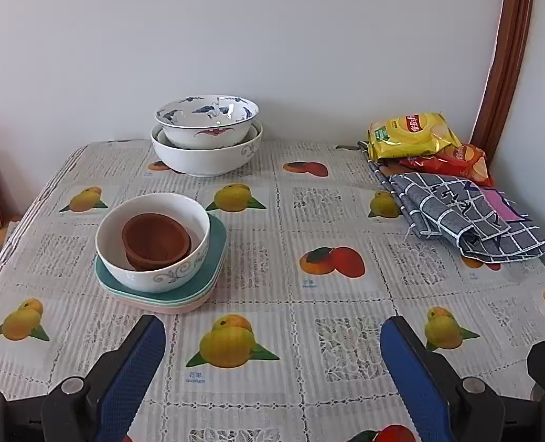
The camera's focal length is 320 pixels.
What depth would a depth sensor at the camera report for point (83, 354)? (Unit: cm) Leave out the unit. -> 26.5
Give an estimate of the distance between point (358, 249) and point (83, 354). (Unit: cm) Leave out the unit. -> 35.9
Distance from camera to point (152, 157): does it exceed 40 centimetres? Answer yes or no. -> Yes
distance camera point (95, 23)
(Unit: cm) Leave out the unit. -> 48.9
